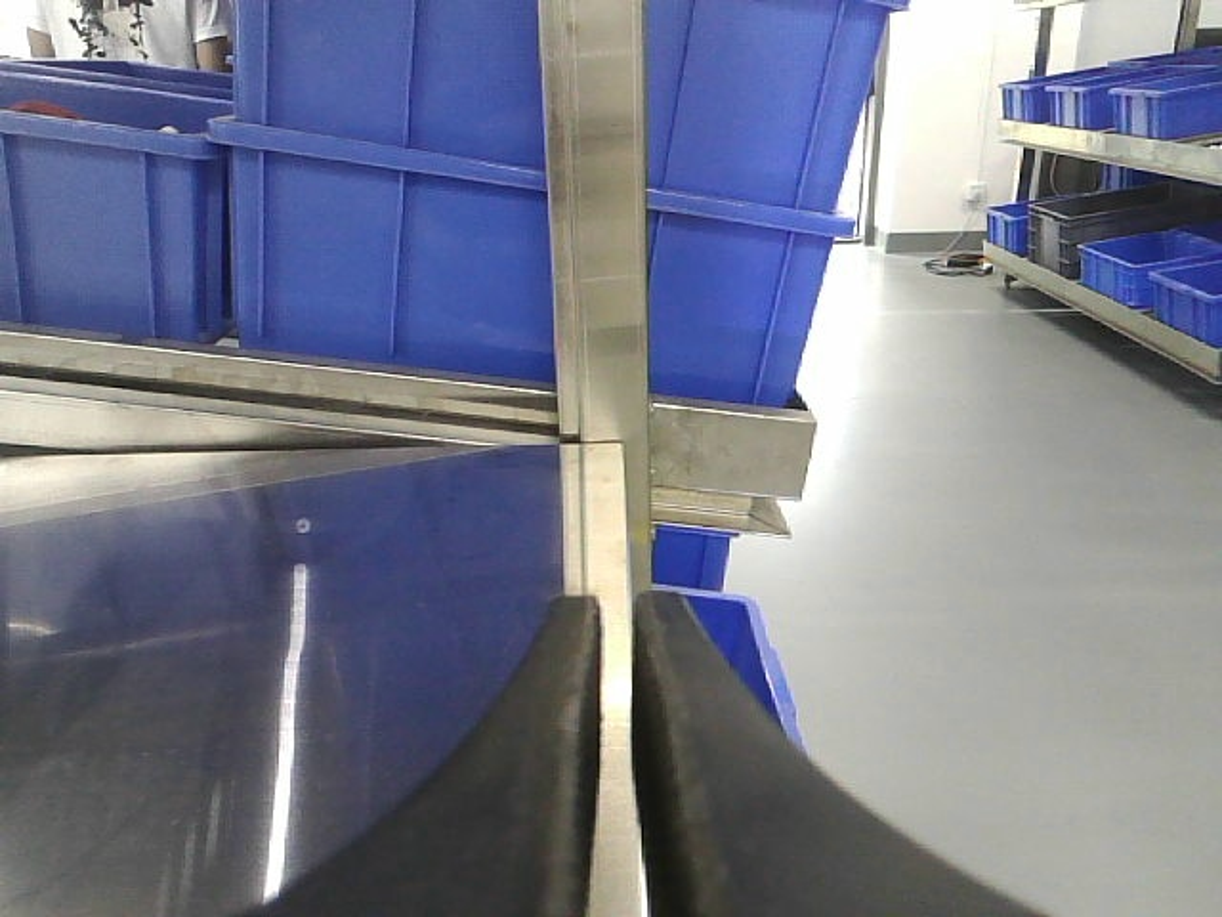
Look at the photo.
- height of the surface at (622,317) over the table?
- 9.2 centimetres
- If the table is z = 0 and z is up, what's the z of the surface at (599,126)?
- 21.5 centimetres
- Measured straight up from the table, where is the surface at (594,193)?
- 17.4 centimetres
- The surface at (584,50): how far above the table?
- 25.9 centimetres
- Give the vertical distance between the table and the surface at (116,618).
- 0.0 centimetres
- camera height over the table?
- 24.6 centimetres
